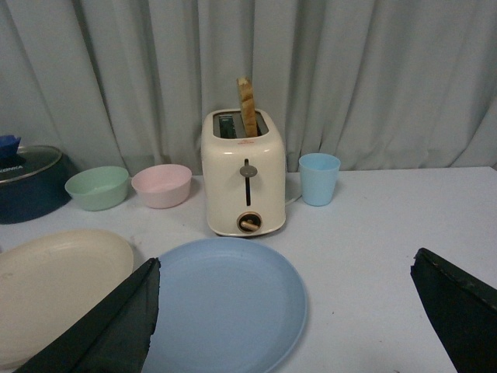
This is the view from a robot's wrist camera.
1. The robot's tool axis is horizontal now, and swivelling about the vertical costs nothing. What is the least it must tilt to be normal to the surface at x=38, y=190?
6 degrees
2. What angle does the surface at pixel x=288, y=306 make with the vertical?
74 degrees
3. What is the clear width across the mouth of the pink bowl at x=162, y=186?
10 centimeters
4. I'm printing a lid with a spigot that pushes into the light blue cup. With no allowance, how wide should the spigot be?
7 centimeters
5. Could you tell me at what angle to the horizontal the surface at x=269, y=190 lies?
88 degrees
